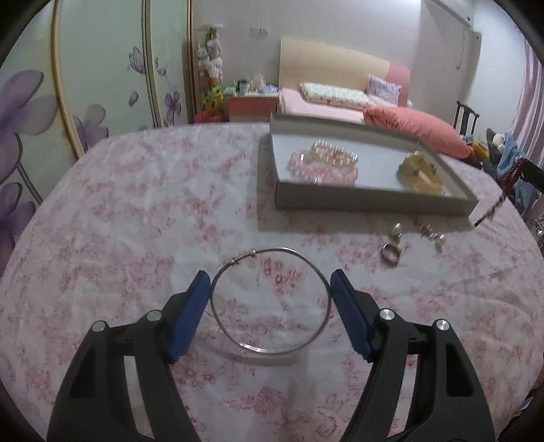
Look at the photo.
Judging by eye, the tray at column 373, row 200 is two hundred one millimetres from the camera.
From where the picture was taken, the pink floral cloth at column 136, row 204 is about two hundred seven millimetres away.
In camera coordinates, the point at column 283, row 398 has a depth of ninety-six millimetres.
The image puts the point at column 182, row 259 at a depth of one hundred sixty-three millimetres.
